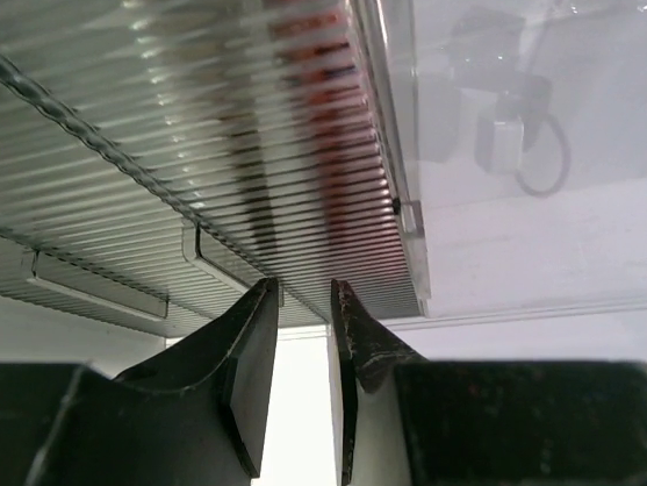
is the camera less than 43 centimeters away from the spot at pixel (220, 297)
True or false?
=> true
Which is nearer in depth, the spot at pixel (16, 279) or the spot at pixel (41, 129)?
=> the spot at pixel (41, 129)
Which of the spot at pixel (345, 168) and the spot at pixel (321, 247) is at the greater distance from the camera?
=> the spot at pixel (321, 247)
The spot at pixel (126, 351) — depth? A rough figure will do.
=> about 24 centimeters
